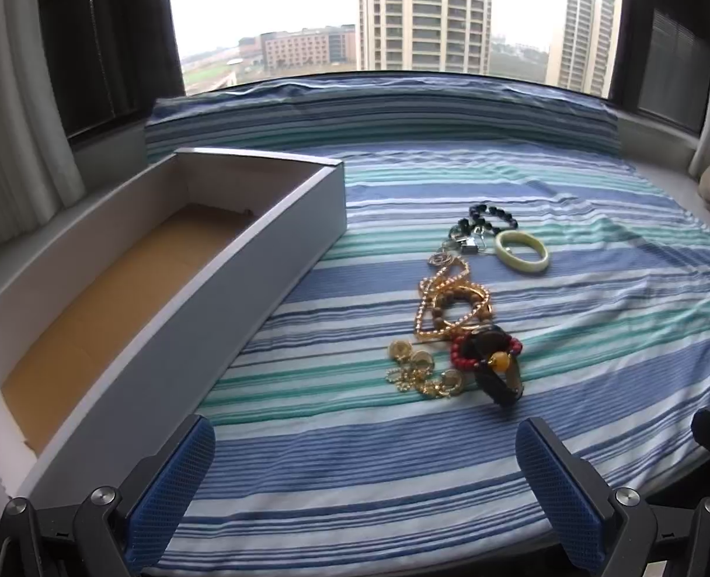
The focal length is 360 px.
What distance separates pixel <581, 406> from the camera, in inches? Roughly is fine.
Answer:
~11 inches
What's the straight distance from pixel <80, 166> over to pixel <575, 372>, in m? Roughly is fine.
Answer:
~1.06 metres
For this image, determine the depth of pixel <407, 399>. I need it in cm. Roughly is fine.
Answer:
~30 centimetres
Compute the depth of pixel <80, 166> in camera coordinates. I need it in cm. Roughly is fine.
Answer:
~68 centimetres
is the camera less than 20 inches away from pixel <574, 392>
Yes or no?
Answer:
yes
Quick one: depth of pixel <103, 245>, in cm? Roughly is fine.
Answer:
~44 centimetres
